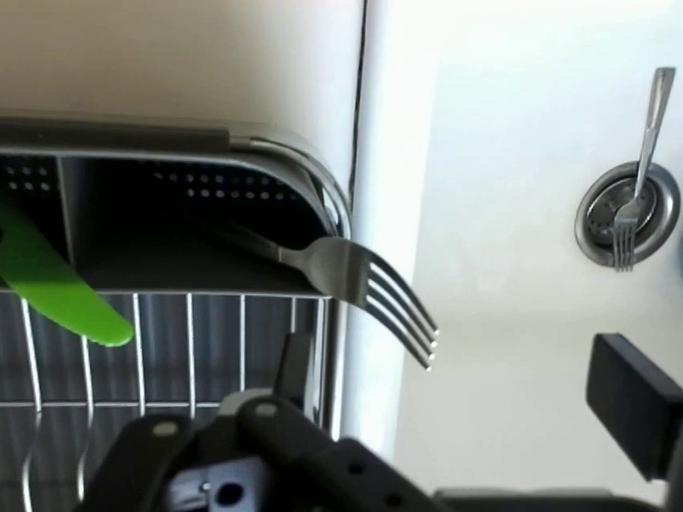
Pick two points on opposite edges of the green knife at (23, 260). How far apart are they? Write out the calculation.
Actual size ≈ 2.5 cm
Endpoints: (2, 281), (46, 238)
Size in pixels = sqrt((46 - 2)^2 + (281 - 238)^2) = 62 px
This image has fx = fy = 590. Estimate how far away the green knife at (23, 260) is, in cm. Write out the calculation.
Depth = focal length * actual size / size in pixels = 590 * 2.5 / 62 = 23.8 cm
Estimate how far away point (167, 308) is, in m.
0.349
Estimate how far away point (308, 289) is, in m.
0.232
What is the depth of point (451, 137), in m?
0.543
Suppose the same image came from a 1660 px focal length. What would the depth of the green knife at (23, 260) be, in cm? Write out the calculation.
Depth = focal length * actual size / size in pixels = 1660 * 2.5 / 62 = 66.9 cm
